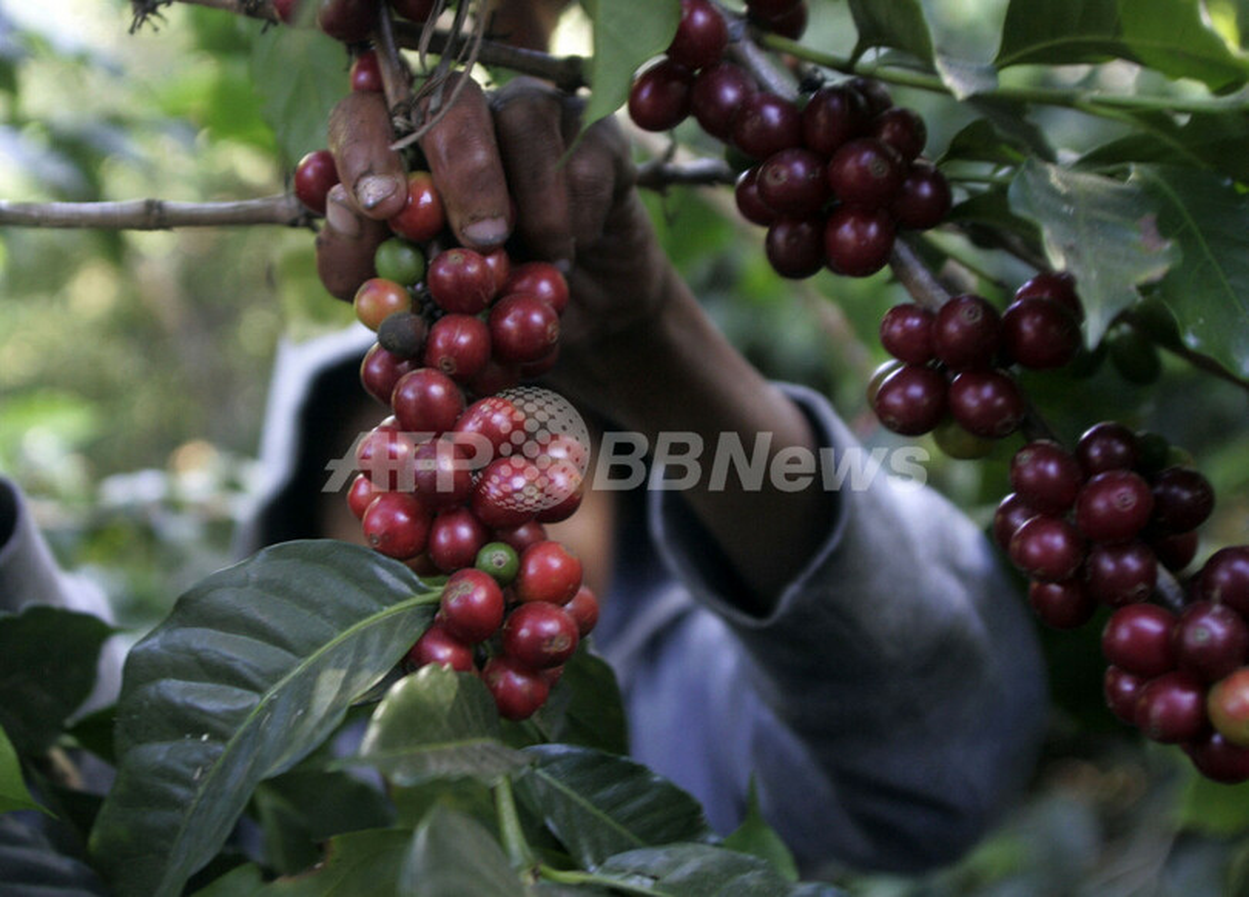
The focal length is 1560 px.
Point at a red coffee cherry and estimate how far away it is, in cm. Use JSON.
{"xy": [538, 635], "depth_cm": 30.6}
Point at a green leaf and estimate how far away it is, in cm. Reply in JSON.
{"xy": [606, 803], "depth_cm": 31.9}
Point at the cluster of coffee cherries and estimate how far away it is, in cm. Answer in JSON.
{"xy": [471, 441], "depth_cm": 31.2}
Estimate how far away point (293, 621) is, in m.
0.311
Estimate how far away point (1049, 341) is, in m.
0.320
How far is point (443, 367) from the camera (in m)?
0.318
